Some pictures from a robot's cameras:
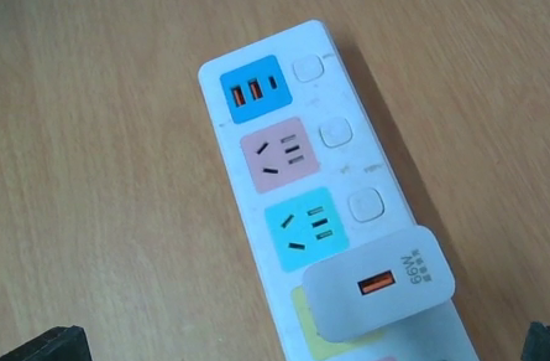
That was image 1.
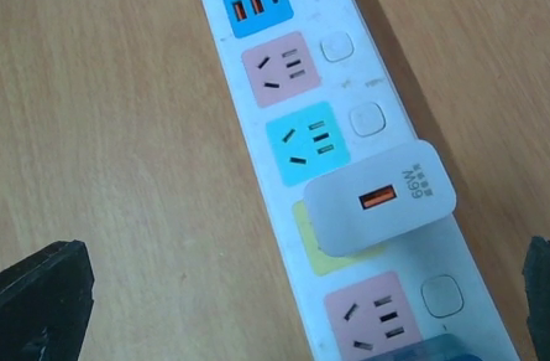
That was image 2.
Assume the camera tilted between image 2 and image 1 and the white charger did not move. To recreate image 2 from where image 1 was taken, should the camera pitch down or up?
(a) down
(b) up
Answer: (a) down
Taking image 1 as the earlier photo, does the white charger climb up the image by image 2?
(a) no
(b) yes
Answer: (b) yes
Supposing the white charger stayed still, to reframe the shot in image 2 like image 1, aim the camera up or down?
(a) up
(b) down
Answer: (a) up
